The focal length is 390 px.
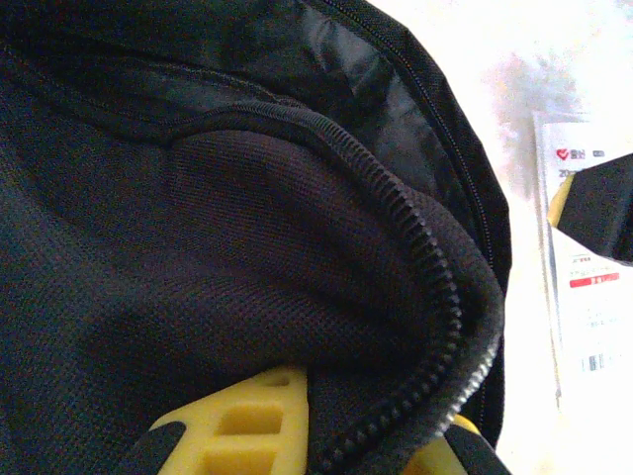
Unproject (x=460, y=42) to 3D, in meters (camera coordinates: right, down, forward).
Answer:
(0.107, -0.141, 0.273)

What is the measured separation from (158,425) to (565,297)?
318 mm

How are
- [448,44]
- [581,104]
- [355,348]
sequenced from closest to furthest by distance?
1. [355,348]
2. [448,44]
3. [581,104]

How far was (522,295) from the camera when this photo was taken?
0.920 ft

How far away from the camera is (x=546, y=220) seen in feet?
0.96

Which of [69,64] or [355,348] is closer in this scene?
[355,348]

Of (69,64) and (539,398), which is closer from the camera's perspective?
(69,64)

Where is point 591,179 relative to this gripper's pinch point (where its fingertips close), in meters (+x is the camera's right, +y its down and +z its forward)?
(0.166, -0.070, 0.134)

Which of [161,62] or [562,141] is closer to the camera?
[161,62]

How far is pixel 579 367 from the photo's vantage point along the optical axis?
29.4cm

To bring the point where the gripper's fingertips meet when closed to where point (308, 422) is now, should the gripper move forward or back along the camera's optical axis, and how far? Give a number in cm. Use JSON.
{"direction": "back", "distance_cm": 2.8}

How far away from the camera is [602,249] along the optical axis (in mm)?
214

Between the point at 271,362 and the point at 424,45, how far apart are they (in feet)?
0.83

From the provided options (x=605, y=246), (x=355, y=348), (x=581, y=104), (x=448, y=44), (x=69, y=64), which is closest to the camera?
(x=355, y=348)

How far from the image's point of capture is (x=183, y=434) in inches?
2.40

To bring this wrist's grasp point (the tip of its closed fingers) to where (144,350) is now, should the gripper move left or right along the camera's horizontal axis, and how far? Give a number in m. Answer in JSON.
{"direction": "left", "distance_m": 0.039}

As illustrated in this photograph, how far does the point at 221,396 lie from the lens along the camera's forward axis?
2.89 inches

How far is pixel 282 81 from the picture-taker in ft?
0.62

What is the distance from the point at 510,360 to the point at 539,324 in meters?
0.04

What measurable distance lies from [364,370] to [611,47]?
0.40m

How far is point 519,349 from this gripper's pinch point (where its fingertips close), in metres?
0.24

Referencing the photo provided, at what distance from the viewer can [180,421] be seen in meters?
0.07

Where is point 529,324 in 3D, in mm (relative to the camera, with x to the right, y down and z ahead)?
(160, 61, 282)

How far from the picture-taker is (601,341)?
30.3cm

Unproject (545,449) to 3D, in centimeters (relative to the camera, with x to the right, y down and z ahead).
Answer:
(17.2, 15.2, 28.1)

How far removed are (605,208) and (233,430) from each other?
0.783ft

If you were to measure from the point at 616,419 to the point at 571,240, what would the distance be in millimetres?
148
